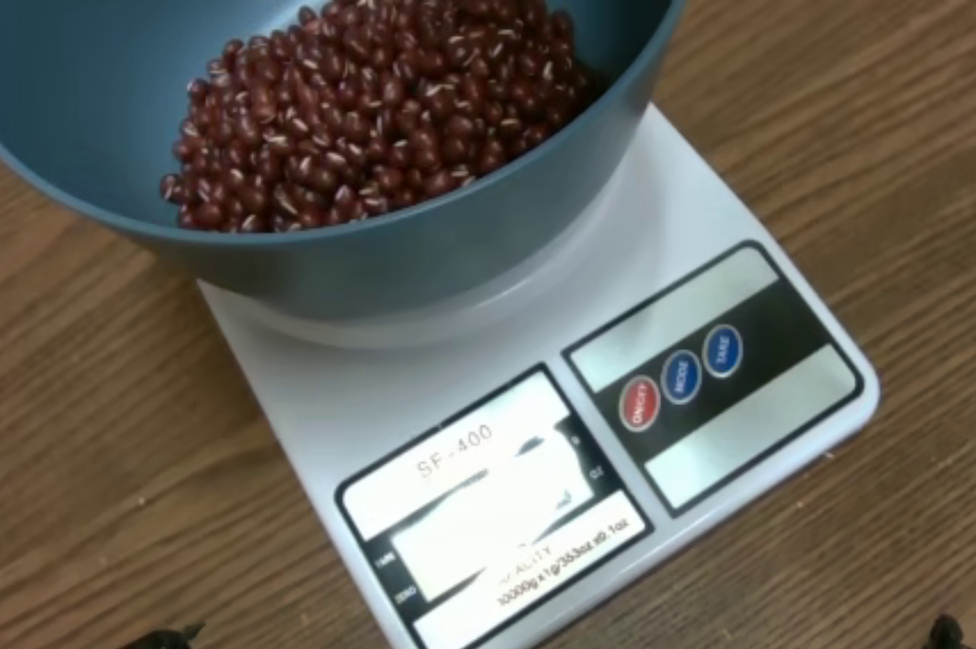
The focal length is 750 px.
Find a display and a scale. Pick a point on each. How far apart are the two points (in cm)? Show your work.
Display: at (488, 513), depth ≈ 19.8 cm
Scale: at (529, 430), depth ≈ 20.4 cm
Offset across the image ≈ 2.4 cm
Depth offset = 20.4 − 19.8 = 0.6 cm
Distance = √(offset across the image² + depth offset²) = √(2.4² + 0.6²) = 2.5 cm
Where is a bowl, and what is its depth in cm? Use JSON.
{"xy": [72, 71], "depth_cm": 18.7}
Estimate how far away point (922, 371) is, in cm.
22.5
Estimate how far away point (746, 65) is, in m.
0.273
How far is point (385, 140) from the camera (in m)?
0.190
